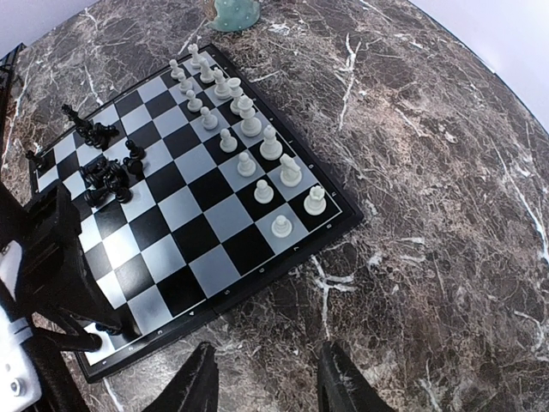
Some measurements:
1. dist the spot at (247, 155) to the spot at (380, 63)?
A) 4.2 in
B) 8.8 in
B
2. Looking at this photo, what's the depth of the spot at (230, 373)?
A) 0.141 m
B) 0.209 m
B
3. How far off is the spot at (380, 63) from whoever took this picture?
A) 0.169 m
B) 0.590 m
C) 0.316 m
C
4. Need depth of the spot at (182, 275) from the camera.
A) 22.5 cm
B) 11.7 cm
A
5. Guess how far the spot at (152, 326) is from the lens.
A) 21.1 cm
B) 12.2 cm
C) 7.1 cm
A
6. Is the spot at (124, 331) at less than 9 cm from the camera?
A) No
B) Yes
A
